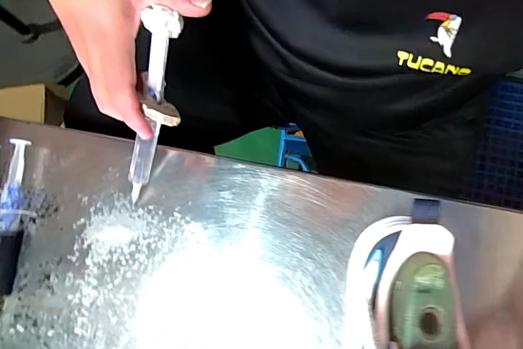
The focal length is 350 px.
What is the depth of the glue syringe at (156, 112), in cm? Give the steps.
Opposite edges: (152, 5), (135, 203)
Actual span ≈ 16.6 cm
Apparent span = √((152 - 135)² + (203 - 5)²) = 199 px
Depth = focal length · actual span / apparent span = 350 · 16.6 / 199 = 29.2 cm
